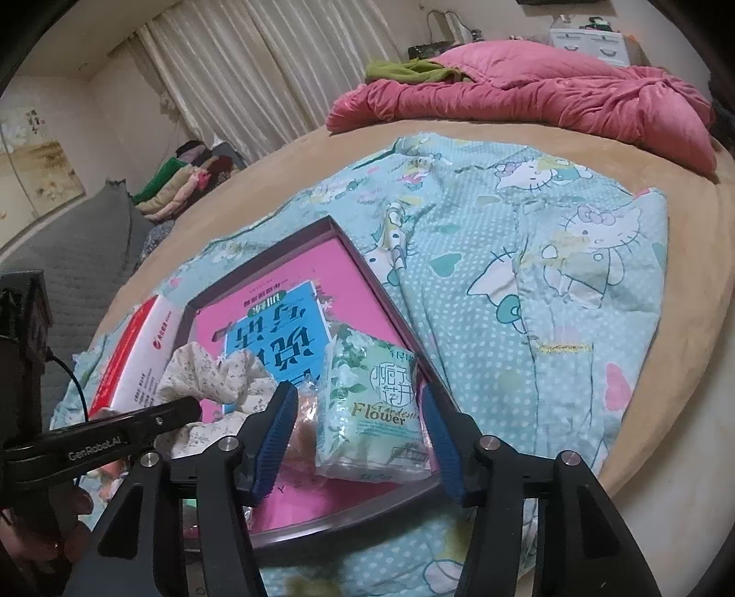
Prompt: How far from the camera would you say the spot at pixel column 123, row 275 is?
A. 1026 millimetres
B. 505 millimetres
C. 249 millimetres
Response: A

Prompt: i need the depth for the spot at pixel column 321, row 144
A. 597 millimetres
B. 927 millimetres
Response: B

Prompt: At what distance from the camera does the spot at pixel column 531, row 519 appear?
A. 62 millimetres
B. 134 millimetres
C. 91 millimetres
Response: C

